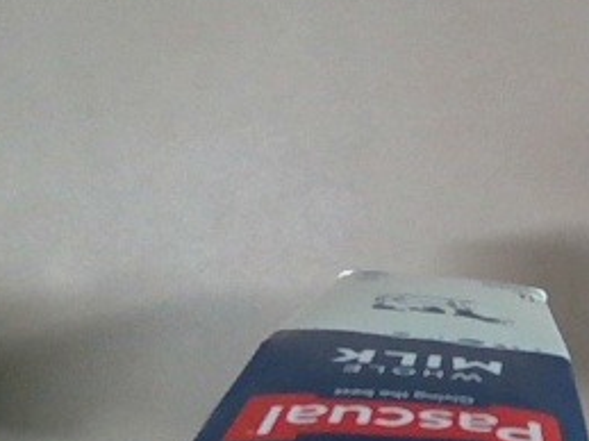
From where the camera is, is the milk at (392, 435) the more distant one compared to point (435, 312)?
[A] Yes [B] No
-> [B] No
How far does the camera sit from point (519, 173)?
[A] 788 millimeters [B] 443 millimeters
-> [B] 443 millimeters
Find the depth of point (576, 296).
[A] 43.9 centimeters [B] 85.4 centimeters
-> [A] 43.9 centimeters
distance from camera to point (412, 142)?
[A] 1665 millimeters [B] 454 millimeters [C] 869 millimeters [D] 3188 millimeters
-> [B] 454 millimeters
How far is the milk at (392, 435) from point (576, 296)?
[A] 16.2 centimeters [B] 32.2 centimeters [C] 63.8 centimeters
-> [B] 32.2 centimeters
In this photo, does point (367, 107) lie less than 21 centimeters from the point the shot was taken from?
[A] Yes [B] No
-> [B] No
